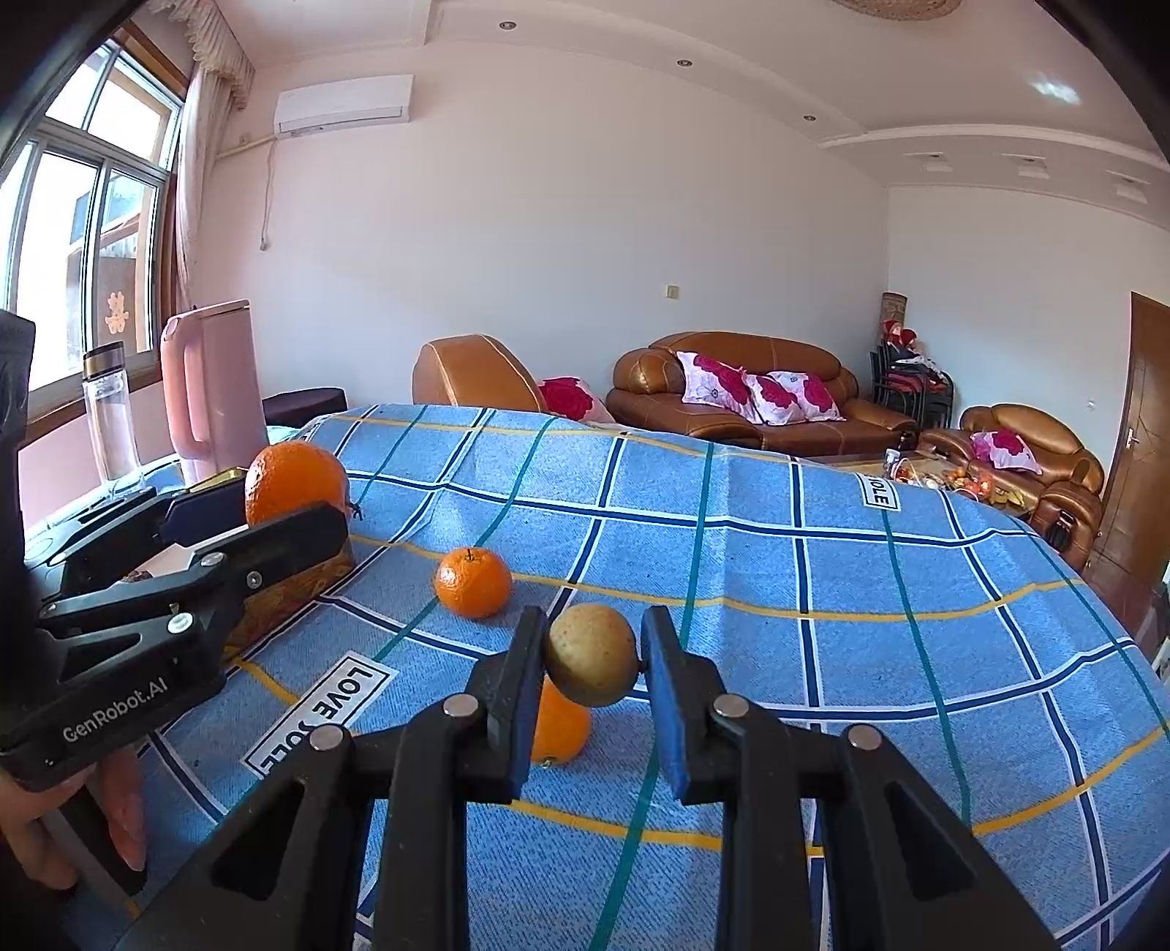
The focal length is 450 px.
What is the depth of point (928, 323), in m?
3.012
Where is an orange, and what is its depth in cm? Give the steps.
Position in the image: (473, 579)
Opposite edges: (436, 570), (509, 594)
Size in pixels = √((509 − 436)² + (594 − 570)²) = 77 px
Actual size ≈ 4.6 cm
Depth = focal length × actual size ÷ size in pixels = 450 × 4.6 ÷ 77 = 26.9 cm
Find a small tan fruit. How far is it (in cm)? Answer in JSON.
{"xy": [591, 658], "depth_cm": 10.1}
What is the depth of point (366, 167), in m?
1.729
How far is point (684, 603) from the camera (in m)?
0.274
